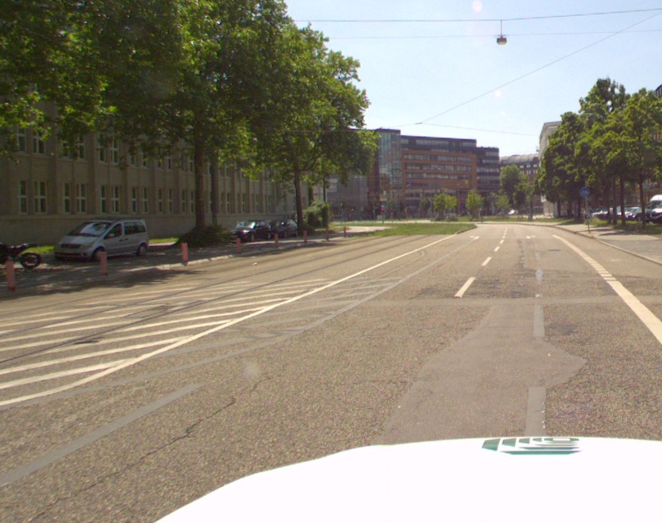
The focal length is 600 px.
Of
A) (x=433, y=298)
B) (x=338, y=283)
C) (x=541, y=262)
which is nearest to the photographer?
(x=433, y=298)

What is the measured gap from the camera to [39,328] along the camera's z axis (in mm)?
10299

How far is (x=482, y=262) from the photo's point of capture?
55.6ft

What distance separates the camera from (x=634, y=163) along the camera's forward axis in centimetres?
3192

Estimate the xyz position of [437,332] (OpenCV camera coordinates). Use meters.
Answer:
(1.36, 0.90, 7.57)

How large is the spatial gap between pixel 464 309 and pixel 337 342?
8.73 ft

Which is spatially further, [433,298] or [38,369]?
[433,298]

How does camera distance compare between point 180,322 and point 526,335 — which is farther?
point 180,322

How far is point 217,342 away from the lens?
7981 millimetres

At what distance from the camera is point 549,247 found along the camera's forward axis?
22.2 m

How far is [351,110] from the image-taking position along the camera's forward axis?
52.2 m

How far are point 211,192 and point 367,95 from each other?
1700 cm

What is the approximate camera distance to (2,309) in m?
13.1

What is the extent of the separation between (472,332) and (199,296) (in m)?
6.85

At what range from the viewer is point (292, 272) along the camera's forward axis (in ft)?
56.6

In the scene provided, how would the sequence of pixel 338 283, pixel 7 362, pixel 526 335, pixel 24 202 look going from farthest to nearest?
pixel 24 202
pixel 338 283
pixel 7 362
pixel 526 335

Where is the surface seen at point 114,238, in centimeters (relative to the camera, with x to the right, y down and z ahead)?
(-871, -114, 3035)

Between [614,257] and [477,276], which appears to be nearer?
[477,276]

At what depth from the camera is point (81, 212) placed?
4593 centimetres

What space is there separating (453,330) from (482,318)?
33.5 inches

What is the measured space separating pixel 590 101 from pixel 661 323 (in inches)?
1409

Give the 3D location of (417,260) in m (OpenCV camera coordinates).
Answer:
(2.71, 0.00, 18.56)

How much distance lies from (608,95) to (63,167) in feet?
120
